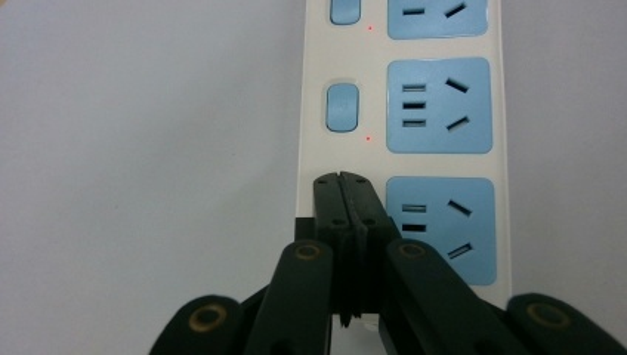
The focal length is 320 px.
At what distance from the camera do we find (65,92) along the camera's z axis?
0.178 m

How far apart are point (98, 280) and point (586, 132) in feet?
0.754

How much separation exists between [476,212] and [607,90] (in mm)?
87

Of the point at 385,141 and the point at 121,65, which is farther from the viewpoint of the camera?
the point at 121,65

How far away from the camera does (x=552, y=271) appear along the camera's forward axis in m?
0.125

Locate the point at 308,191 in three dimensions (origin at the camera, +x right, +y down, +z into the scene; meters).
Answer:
(-0.002, 0.004, 0.101)

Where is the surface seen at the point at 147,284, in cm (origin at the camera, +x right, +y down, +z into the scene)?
(-7.9, 5.1, 15.2)

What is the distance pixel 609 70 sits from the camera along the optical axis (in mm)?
133

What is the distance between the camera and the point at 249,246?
146 millimetres

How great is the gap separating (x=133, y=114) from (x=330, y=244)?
0.469ft

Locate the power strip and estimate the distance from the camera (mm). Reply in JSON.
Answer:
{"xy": [441, 104], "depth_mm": 112}

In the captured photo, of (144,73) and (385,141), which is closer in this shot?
(385,141)

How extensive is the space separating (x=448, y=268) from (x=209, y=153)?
124 mm

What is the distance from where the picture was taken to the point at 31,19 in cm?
19.1

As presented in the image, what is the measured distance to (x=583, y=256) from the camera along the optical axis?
0.124 metres

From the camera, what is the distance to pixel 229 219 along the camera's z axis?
15.0 cm

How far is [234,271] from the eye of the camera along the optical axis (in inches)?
5.73

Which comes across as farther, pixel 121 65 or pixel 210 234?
pixel 121 65
